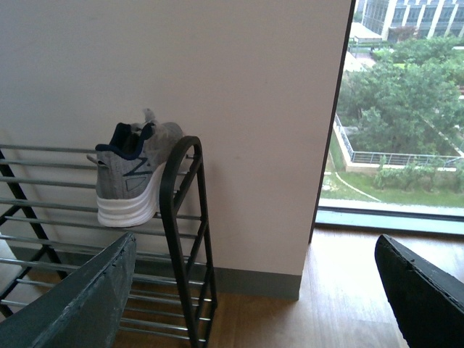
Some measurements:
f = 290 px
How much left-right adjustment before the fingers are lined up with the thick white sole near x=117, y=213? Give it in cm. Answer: About 15.2 centimeters left, I think.
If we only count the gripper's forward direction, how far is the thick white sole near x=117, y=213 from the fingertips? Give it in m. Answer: It's 0.211 meters.
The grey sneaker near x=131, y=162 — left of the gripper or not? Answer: Yes.
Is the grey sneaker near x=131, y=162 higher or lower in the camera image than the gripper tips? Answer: In the camera image, the grey sneaker near x=131, y=162 appears higher than the gripper tips.
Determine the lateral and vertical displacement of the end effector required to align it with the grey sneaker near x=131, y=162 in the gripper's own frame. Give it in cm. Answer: It's 13.2 centimeters left and 9.2 centimeters down.
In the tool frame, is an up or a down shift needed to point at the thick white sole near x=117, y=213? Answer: Move the gripper down.
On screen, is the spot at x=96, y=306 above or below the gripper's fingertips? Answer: In the image, the spot at x=96, y=306 is below the gripper's fingertips.
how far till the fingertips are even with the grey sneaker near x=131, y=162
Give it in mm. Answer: The grey sneaker near x=131, y=162 is 238 millimeters ahead.
